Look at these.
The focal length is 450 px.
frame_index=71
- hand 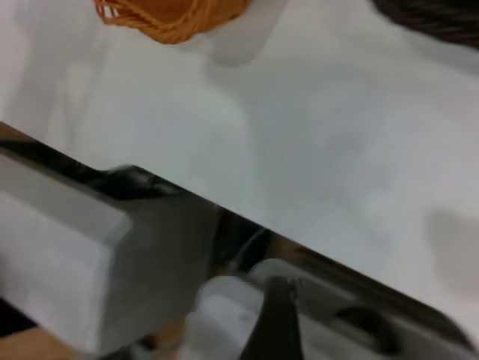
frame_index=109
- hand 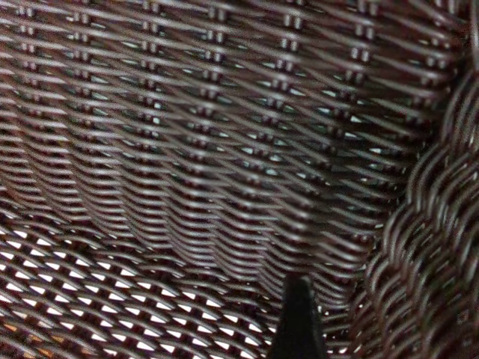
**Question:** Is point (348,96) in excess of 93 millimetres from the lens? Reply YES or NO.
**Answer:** YES

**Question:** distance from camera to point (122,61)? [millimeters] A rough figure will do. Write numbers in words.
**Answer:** one hundred seventy-eight millimetres

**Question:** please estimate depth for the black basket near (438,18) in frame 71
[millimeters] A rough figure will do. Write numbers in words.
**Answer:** three hundred twenty-five millimetres

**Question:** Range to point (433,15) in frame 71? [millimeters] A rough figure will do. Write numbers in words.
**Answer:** three hundred twenty-six millimetres

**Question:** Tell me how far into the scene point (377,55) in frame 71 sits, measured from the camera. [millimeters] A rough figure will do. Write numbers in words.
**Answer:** three hundred fifty-two millimetres

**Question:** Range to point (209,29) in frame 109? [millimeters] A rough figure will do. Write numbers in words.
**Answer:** one hundred sixty millimetres

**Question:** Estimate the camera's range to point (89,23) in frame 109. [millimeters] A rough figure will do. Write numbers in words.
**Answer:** one hundred seventy-four millimetres

